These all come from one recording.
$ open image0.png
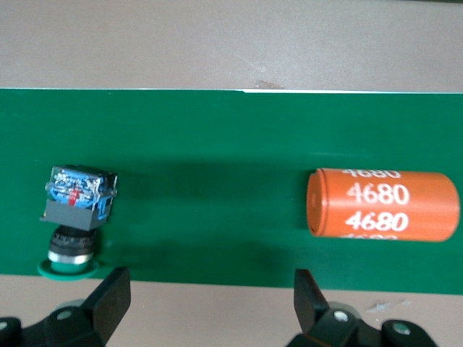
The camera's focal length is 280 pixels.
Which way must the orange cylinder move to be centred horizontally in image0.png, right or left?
Left
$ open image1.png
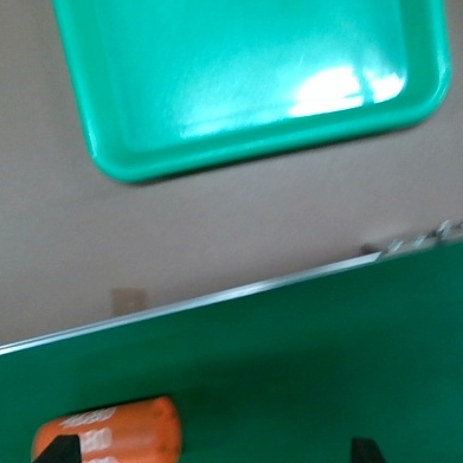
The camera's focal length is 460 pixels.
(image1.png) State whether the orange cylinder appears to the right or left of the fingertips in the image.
Left
